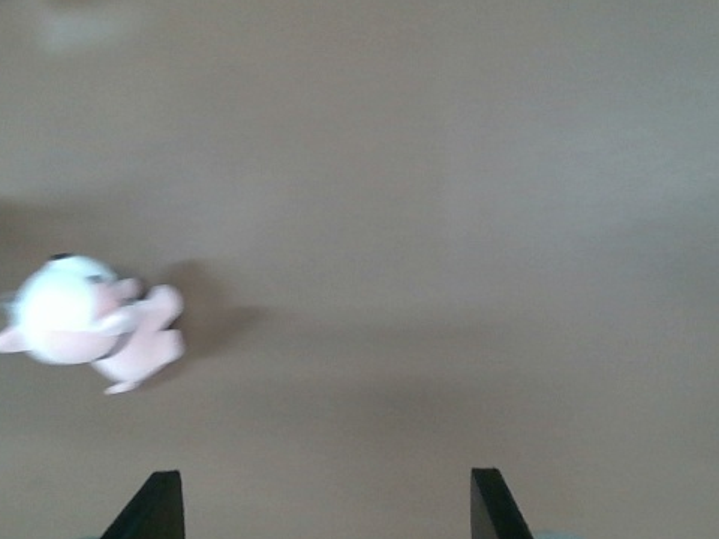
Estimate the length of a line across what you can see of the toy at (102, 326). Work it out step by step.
Actual span ≈ 19.7 cm
Endpoints: (13, 296), (182, 354)
Span in pixels = √((182 − 13)² + (354 − 296)²) = 179 px
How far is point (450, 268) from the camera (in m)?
0.619
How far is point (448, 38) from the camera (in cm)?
60.3
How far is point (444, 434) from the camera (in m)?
0.633
